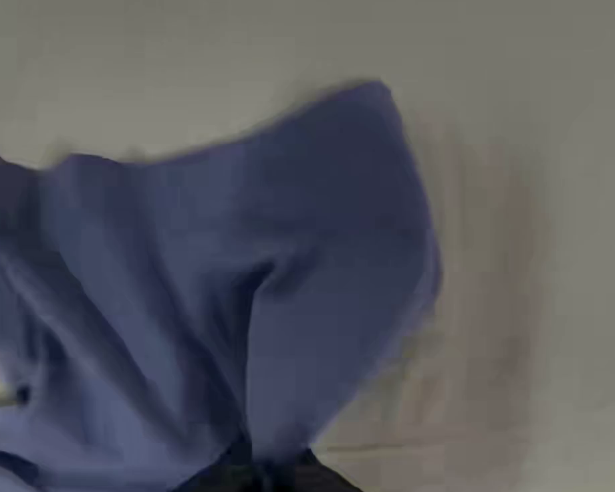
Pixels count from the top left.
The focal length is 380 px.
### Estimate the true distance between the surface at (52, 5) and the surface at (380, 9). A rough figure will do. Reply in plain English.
The surface at (52, 5) and the surface at (380, 9) sit about 0.18 m from each other.

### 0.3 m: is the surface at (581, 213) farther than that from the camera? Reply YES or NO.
NO

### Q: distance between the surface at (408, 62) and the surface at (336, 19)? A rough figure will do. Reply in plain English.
The segment joining the surface at (408, 62) and the surface at (336, 19) has a length of 0.04 m.

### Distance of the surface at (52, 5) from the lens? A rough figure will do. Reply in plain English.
The depth of the surface at (52, 5) is 0.16 m.

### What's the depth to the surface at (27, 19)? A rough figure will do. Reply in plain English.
Along the camera's viewing axis, the surface at (27, 19) is 0.16 m out.

